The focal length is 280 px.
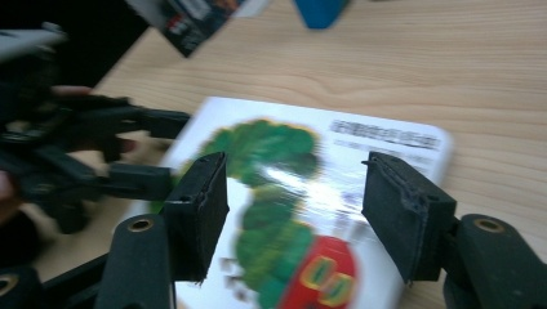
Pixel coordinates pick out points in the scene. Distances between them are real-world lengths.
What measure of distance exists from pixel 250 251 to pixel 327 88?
4.66 inches

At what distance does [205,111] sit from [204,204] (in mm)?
166

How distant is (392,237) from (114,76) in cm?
50.6

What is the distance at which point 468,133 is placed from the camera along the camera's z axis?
0.424 feet

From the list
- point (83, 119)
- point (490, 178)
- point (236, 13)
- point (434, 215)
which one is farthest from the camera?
point (236, 13)

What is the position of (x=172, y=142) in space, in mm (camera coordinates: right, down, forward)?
(-93, -11, 260)

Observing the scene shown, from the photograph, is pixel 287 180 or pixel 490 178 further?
pixel 287 180

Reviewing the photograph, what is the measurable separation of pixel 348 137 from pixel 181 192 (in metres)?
0.10

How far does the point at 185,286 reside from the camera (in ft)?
0.48

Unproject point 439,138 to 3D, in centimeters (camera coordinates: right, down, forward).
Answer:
(7.4, -0.7, 12.4)

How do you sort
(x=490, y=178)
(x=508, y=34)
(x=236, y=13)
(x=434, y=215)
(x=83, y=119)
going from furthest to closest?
1. (x=236, y=13)
2. (x=83, y=119)
3. (x=508, y=34)
4. (x=490, y=178)
5. (x=434, y=215)

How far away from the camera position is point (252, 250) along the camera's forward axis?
0.14 m

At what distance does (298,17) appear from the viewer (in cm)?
26.3

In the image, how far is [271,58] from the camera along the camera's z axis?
24.8cm

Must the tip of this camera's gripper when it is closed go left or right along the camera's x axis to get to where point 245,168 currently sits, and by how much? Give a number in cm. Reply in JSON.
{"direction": "left", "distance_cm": 2.5}

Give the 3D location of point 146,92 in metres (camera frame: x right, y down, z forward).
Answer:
(-0.160, -0.079, 0.354)

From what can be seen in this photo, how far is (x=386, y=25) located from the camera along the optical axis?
7.72 inches

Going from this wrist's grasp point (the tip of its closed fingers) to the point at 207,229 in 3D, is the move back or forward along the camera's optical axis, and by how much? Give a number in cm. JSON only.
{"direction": "back", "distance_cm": 3.8}

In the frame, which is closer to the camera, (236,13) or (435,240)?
(435,240)

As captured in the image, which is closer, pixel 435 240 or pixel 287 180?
pixel 435 240

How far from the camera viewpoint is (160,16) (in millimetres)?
316

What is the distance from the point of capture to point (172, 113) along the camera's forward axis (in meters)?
0.23

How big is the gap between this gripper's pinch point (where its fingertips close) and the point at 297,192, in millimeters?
34

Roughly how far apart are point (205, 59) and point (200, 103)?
2.99 inches

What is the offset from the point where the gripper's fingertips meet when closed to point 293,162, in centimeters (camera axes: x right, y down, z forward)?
(0.3, -0.2, 4.3)

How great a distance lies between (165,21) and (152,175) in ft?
0.76

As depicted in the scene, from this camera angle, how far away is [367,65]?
18.5cm
